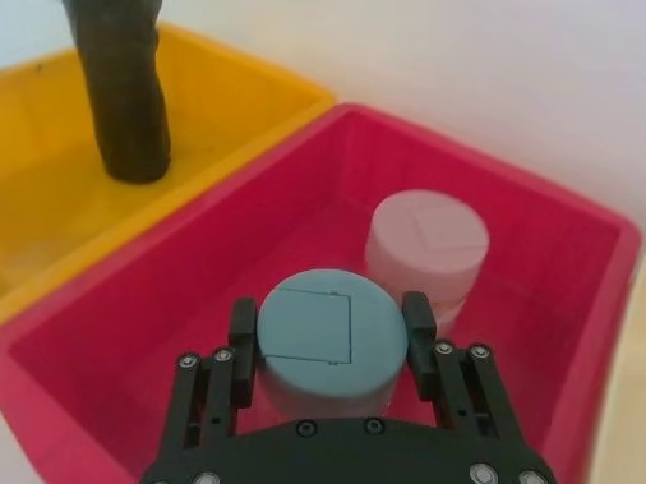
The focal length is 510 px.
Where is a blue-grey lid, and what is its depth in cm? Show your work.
Location: (333, 341)
Edges: (258, 333), (405, 333)
Apparent size = 405 - 258 = 147 px
Real size: about 4.6 cm
Depth = focal length * real size / apparent size = 510 * 4.6 / 147 = 16.0 cm
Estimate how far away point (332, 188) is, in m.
0.339
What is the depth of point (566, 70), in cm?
30.5
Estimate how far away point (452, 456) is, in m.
0.103
